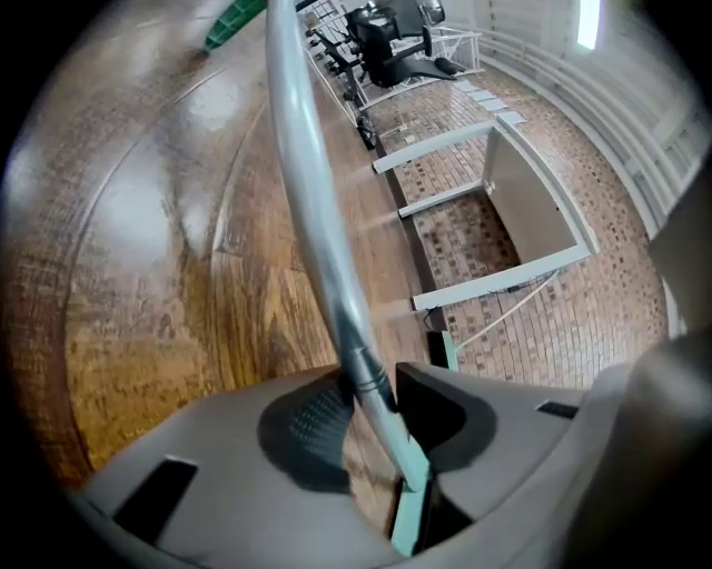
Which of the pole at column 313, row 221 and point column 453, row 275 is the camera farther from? point column 453, row 275
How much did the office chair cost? I can't tell the chair's price from the photo.
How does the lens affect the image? The wide fisheye lens bends straight lines and leaves the corners dark.
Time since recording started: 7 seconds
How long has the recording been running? The recording has been running for 7 seconds.
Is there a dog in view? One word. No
